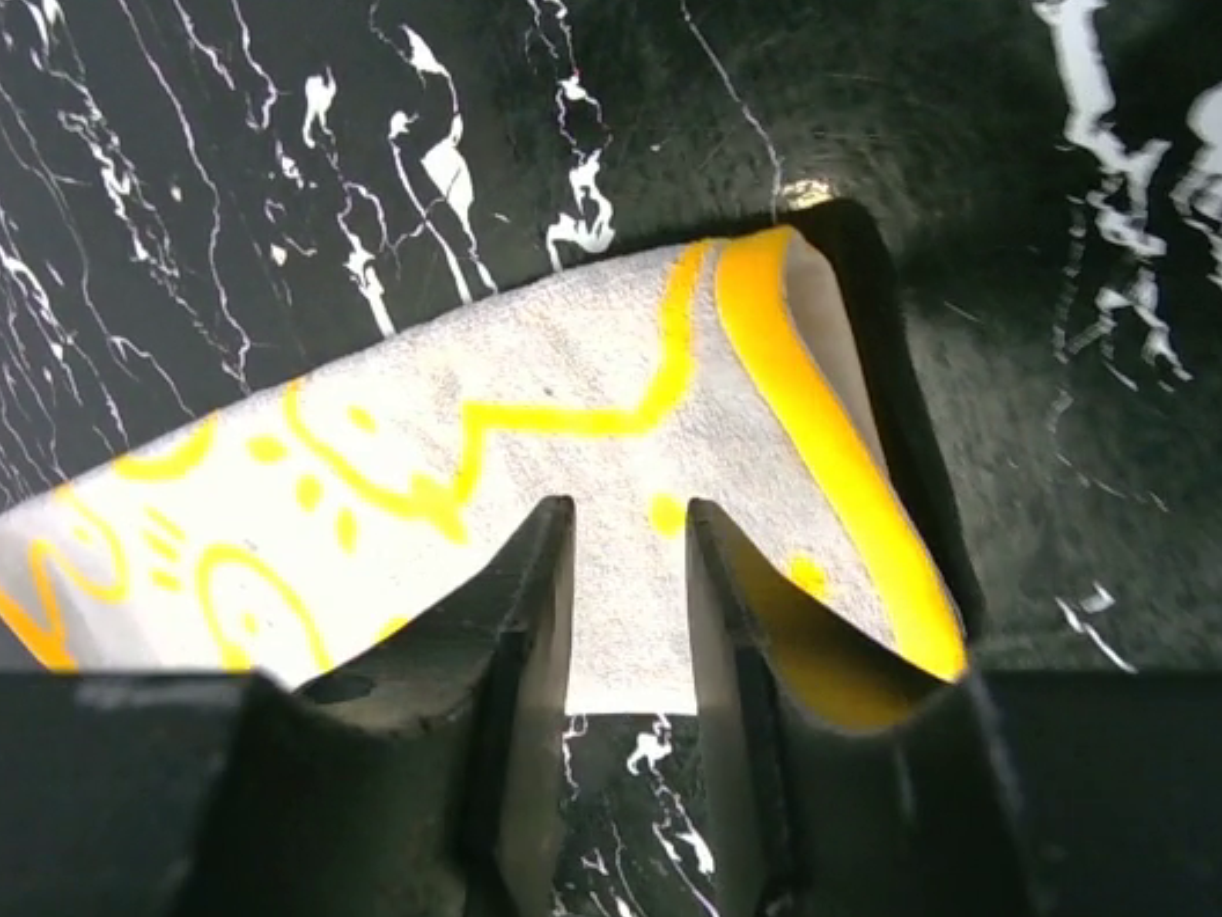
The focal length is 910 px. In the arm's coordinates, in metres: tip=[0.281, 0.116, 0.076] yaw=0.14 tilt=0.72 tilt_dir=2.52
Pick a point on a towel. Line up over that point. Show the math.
Towel: at (470, 464)
Going straight down, the gripper lands at: (762, 413)
Gap right in the picture ~ -0.091 m
Gap up in the picture ~ -0.038 m
Picture right, in the arm's axes = (cos(yaw), sin(yaw)) = (cos(0.14), sin(0.14)) = (0.990, 0.140)
Picture up, in the arm's axes = (-sin(yaw), cos(yaw)) = (-0.140, 0.990)
Move = gap right * picture right + gap up * picture up = -0.091 * (0.990, 0.140) + (-0.038) * (-0.140, 0.990) = (-0.085, -0.050) m
Target = tip + move = (0.281, 0.116) + (-0.085, -0.050) = (0.196, 0.066) m
Length of the move = sqrt((-0.085)**2 + (-0.050)**2) = 0.099 m
Lined up before the move (within 0.02 m)? 0.099 >= 0.02, so no
